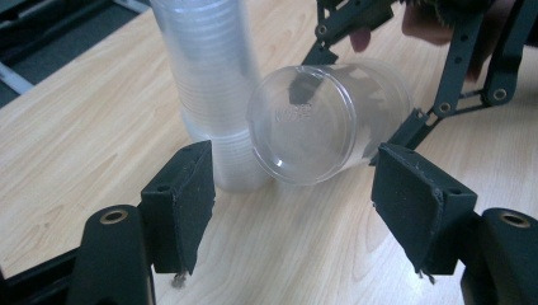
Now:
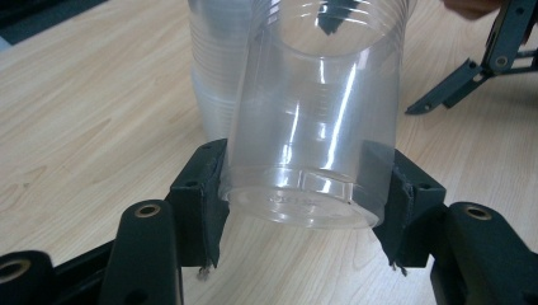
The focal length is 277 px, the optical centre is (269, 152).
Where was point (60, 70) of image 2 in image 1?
[68, 111]
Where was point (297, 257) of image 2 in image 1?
[298, 273]
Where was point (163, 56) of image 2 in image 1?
[160, 87]
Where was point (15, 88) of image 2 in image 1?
[30, 133]
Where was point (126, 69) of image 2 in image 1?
[127, 103]
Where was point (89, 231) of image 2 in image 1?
hidden
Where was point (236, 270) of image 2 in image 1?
[242, 290]
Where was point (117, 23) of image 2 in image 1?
[116, 59]
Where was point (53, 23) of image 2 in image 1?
[62, 54]
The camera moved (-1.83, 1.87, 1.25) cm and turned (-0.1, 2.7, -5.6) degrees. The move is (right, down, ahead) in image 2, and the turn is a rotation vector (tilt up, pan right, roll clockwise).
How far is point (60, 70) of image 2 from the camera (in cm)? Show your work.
In image 1: (68, 111)
Lens distortion: small
Corrected for the turn = (68, 111) rotated by (0.1, -2.7, 5.6) degrees = (53, 88)
Parallax in y = 88 - 70 = 18 px
Pixels from centre = 88 - 152 = -64 px
Depth = (focal length * move down - pixels from centre * move ahead) / parallax = (277 * 1.87 - (-64) * 1.25) / 18 = (517.99 - (-80)) / 18 = 597.99 / 18 = 33.2 cm
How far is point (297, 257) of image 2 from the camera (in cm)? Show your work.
In image 1: (298, 273)
Lens distortion: small
Corrected for the turn = (298, 273) rotated by (0.1, -2.7, 5.6) degrees = (273, 274)
Parallax in x = 273 - 297 = -24 px
Pixels from centre = 273 - 269 = 4 px
Depth = (focal length * move right - pixels from centre * move ahead) / parallax = (277 * (-1.83) - 4 * 1.25) / (-24) = (-506.91 - 5) / (-24) = -511.91 / (-24) = 21.3 cm
